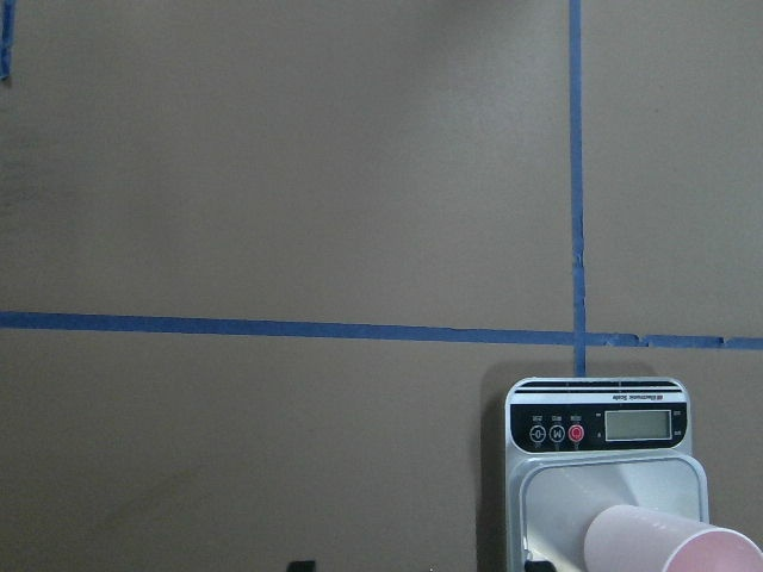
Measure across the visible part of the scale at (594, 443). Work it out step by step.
Real size ≈ 14.4 cm
Edges: (505, 475), (703, 473)
Size in the image = √((703 − 505)² + (475 − 473)²) = 198 px
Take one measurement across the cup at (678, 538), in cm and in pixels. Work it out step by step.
Real size ≈ 9.5 cm
Edges: (584, 538), (749, 538)
Size in the image = 749 − 584 = 165 px
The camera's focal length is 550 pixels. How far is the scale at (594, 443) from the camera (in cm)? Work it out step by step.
Distance from the camera = focal length × real size / size in the image = 550 × 14.4 / 198 = 40.0 cm
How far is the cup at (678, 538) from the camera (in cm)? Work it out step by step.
Distance from the camera = focal length × real size / size in the image = 550 × 9.5 / 165 = 31.7 cm
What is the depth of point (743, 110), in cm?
46.4
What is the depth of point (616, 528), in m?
0.341
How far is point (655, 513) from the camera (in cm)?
34.0
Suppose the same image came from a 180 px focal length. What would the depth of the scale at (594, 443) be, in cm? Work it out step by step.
Distance from the camera = focal length × real size / size in the image = 180 × 14.4 / 198 = 13.1 cm
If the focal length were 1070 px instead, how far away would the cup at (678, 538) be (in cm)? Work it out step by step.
Distance from the camera = focal length × real size / size in the image = 1070 × 9.5 / 165 = 61.6 cm
